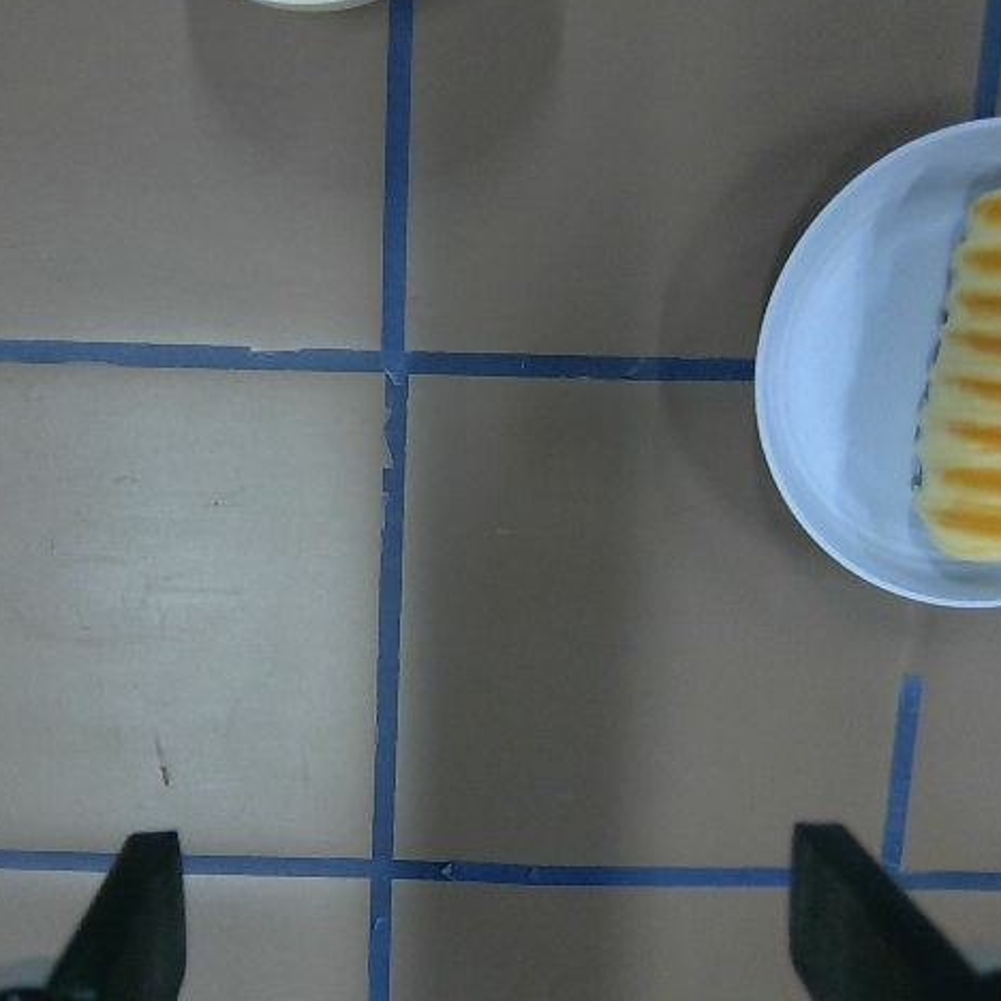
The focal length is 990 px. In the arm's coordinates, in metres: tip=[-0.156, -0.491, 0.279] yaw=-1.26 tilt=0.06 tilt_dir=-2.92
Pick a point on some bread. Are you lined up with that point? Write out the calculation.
Bread: pixel (999, 445)
Going straight down, the gripper lands at: (435, 513)
Gap right in the image ≈ 0.223 m
Gap up in the image ≈ 0.034 m
Image right, in the arm's axes = (cos(yaw), sin(yaw)) = (cos(-1.26), sin(-1.26)) = (0.306, -0.952)
Image up, in the arm's axes = (-sin(yaw), cos(yaw)) = (0.952, 0.306)
Move = gap right · image right + gap up · image up = 0.223 · (0.306, -0.952) + 0.034 · (0.952, 0.306) = (0.101, -0.202) m
Goal = tip + move = (-0.156, -0.491) + (0.101, -0.202) = (-0.055, -0.693) m
Length of the move = √(0.101² + (-0.202)²) = 0.226 m
Lined up (within 0.02 m)? 0.226 ≥ 0.02, so no
